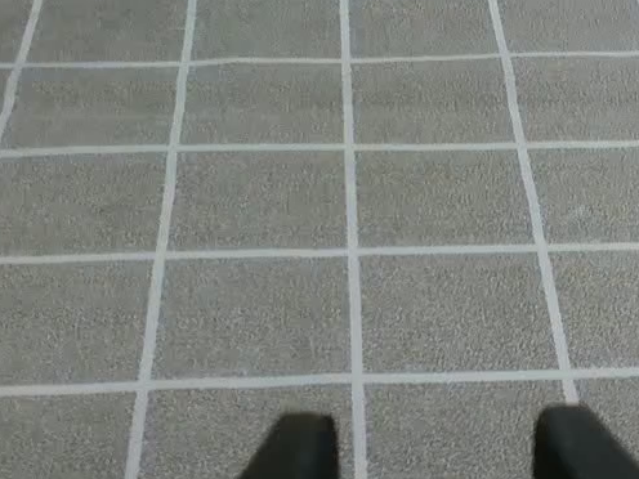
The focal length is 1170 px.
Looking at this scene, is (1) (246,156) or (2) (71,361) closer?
(2) (71,361)

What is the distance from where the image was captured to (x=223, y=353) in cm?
27.1

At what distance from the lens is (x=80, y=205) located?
12.05 inches

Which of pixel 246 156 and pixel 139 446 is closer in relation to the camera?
pixel 139 446

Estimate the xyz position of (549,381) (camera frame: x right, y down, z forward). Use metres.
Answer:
(0.052, 0.032, 0.264)

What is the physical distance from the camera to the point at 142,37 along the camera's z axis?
36.0cm

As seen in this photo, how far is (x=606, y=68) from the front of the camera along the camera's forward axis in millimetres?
349

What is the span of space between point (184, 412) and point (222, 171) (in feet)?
0.261

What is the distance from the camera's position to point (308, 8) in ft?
1.222

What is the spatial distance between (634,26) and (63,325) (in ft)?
0.665

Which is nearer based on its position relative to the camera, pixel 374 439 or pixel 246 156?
pixel 374 439

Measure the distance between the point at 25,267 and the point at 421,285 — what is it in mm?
97

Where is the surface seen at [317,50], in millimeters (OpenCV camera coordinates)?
(-1, -58, 356)

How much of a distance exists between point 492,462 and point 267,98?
0.136m

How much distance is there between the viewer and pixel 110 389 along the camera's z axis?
0.865 feet

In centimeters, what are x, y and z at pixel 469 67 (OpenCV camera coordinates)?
(4.5, -5.2, 35.0)

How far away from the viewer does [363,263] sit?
29.1 cm

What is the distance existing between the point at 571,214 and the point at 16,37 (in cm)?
17.7

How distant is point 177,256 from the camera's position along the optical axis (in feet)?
0.960

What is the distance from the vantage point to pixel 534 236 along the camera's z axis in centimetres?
29.7
